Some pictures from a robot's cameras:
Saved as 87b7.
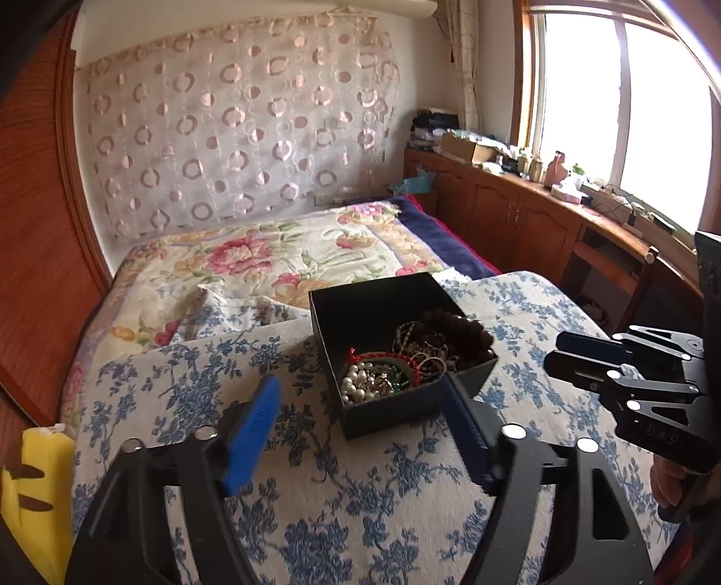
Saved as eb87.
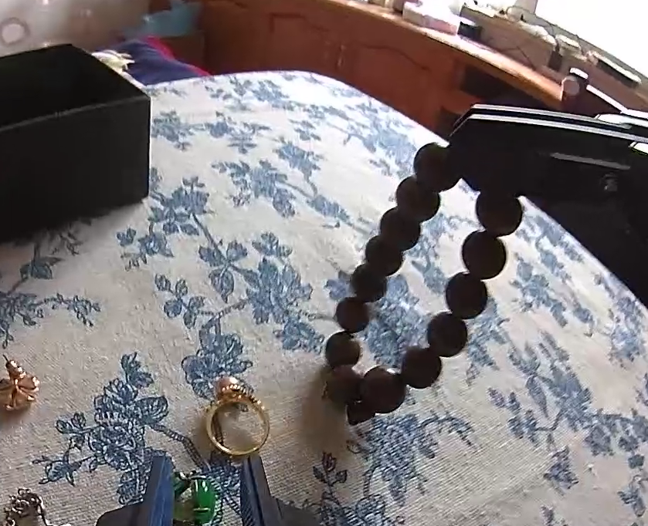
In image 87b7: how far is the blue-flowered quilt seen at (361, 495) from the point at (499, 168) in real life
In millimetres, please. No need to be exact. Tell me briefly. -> About 1762 mm apart.
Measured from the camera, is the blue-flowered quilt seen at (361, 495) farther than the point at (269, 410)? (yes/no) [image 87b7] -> Yes
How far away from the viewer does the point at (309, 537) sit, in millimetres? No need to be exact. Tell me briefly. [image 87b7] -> Around 140 mm.
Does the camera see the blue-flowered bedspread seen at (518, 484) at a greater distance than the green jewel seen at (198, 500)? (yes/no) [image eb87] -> Yes
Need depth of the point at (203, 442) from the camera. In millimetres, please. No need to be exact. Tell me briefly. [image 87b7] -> About 62 mm from the camera.
